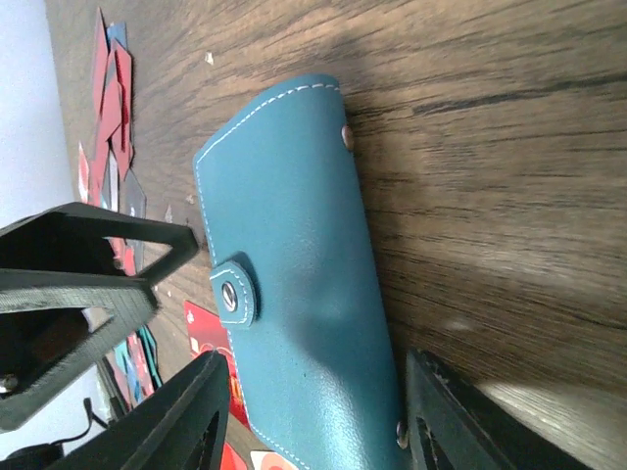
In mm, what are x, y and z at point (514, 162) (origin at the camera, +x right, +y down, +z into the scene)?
(38, -14, 72)

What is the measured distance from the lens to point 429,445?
80 mm

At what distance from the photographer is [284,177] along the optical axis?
9.4 centimetres

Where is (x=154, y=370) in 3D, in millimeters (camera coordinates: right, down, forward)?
(-137, 118, 331)

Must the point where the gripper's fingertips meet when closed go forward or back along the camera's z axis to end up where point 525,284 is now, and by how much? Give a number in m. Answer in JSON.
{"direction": "back", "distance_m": 0.022}

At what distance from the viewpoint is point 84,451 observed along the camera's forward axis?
2.08 inches

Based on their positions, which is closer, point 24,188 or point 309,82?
point 309,82

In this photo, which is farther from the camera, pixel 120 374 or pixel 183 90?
pixel 120 374

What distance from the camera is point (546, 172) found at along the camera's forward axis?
0.068 meters

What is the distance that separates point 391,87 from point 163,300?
0.811 ft

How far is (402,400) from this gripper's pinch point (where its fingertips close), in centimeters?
2.3

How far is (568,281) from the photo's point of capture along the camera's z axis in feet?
0.221

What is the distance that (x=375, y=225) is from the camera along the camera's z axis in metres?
0.102

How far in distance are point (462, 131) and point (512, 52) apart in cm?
1.6

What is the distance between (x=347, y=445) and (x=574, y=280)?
0.062m

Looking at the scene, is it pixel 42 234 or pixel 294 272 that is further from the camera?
pixel 42 234

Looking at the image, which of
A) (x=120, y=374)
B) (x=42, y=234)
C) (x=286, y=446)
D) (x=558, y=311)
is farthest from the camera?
(x=120, y=374)

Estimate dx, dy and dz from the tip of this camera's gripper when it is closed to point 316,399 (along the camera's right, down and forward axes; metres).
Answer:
(0.000, 0.007, 0.001)

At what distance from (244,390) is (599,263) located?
0.112 m

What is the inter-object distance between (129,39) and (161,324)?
0.207 meters

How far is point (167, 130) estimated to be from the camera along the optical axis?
8.79 inches

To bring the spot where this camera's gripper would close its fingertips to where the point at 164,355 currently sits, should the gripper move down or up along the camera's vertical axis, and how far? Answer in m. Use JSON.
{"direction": "down", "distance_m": 0.063}

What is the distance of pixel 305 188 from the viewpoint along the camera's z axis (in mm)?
91

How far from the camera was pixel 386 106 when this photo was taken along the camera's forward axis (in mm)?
94

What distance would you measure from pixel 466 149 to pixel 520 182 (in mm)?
13

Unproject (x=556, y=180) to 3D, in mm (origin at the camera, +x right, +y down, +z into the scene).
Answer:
(43, -10, 67)

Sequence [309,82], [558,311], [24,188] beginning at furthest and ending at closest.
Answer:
1. [24,188]
2. [309,82]
3. [558,311]
